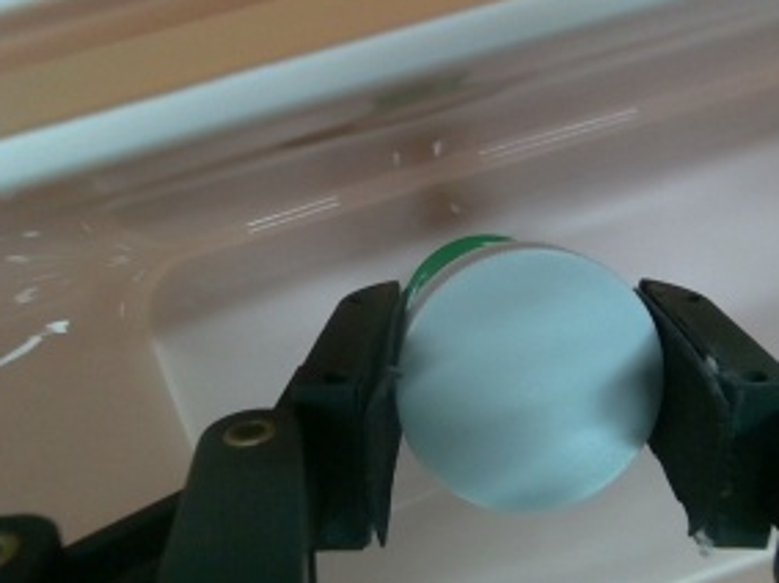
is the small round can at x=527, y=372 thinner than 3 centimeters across no
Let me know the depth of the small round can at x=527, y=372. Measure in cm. 8.9
